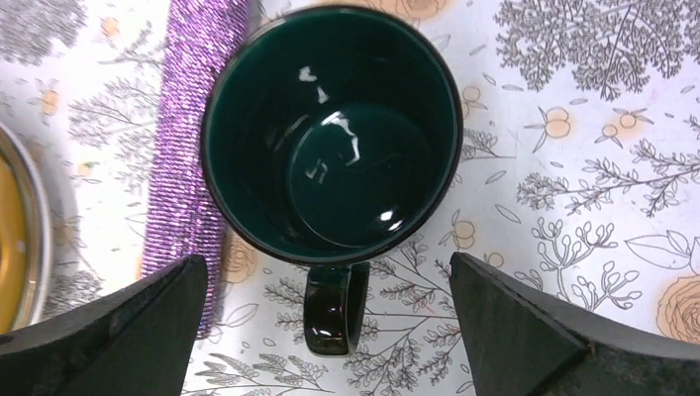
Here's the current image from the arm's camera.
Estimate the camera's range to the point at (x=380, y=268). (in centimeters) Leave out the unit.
21.4
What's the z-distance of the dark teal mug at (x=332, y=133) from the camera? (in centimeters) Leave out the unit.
22.0
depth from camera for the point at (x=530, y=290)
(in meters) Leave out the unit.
0.108
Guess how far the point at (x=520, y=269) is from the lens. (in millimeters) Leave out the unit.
203
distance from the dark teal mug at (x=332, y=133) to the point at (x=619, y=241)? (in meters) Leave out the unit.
0.143
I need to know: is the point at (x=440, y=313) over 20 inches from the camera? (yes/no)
No
